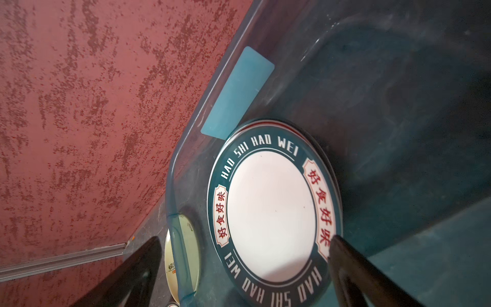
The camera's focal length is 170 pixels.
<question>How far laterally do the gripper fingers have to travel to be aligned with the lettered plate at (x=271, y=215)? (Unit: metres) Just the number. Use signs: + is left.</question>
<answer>-0.034</answer>
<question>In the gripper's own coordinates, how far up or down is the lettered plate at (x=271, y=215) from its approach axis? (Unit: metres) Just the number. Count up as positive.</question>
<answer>-0.060</answer>
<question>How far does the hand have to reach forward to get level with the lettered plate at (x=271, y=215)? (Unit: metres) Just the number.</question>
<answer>0.079</answer>
